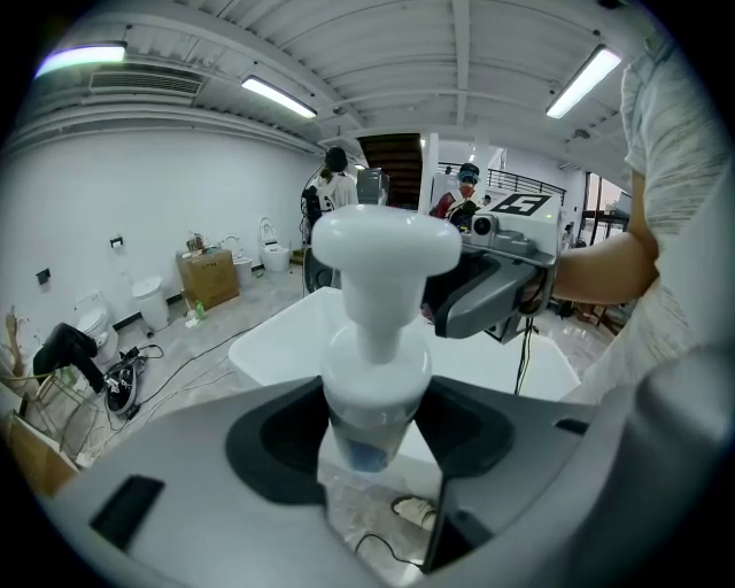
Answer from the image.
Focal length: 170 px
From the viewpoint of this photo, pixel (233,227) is 239 centimetres away.
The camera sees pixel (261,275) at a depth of 286 centimetres.
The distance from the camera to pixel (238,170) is 210 centimetres.
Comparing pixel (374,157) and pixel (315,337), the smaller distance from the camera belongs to pixel (315,337).
